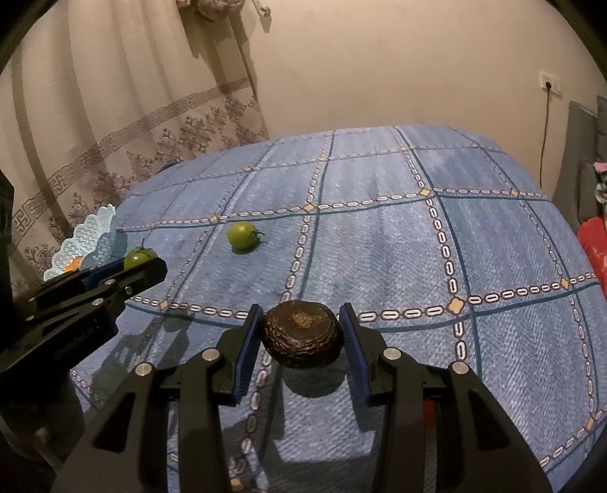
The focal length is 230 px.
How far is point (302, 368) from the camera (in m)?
0.095
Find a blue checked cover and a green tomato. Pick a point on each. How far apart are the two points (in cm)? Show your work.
Blue checked cover: at (447, 250), depth ≈ 16.0 cm
Green tomato: at (243, 233), depth ≈ 21.6 cm
Difference in the image plane ≈ 17.2 cm
Depth difference = 21.6 − 16.0 = 5.6 cm
Straight-line distance = √(difference in the image plane² + depth difference²) = √(17.2² + 5.6²) = 18.1 cm
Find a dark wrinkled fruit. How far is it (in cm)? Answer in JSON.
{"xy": [302, 334], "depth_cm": 9.9}
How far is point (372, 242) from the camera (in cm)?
19.3
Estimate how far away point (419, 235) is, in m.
0.182
